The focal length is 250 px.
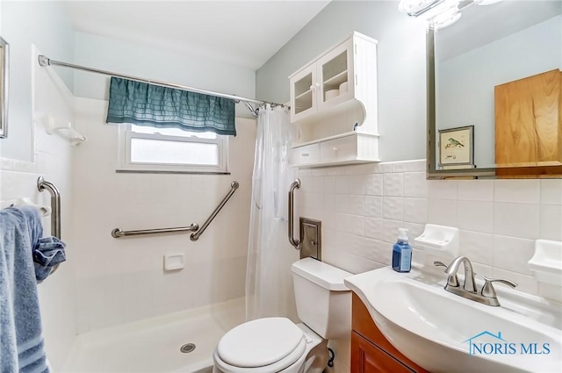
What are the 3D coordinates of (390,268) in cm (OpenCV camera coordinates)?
(48, 36, 109)

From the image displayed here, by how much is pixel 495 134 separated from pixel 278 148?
48.3 inches

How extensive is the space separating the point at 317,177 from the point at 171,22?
4.83 ft

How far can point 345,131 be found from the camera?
1.42 m

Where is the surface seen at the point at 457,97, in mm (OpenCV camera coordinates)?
(668, -335, 937)

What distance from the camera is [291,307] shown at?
5.91ft

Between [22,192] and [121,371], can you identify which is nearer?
[22,192]

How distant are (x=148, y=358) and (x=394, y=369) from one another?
1628 mm

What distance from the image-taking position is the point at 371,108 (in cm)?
124

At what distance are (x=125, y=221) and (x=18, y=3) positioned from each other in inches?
53.1

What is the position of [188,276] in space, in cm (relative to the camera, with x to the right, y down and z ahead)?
(-79, 76, 212)

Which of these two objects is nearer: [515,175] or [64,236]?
[515,175]

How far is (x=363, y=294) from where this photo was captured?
860 mm

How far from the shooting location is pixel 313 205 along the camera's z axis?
65.7 inches

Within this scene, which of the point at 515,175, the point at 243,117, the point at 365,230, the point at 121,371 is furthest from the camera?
the point at 243,117

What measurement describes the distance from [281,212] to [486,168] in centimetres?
120

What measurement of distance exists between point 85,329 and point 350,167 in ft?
7.10

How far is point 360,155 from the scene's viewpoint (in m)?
1.19

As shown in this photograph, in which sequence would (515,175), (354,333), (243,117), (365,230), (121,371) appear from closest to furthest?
1. (515,175)
2. (354,333)
3. (365,230)
4. (121,371)
5. (243,117)

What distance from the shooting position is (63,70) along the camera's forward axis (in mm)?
1564

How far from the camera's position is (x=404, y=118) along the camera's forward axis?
3.70 ft

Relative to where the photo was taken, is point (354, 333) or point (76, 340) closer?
point (354, 333)

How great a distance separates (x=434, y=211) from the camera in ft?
3.29
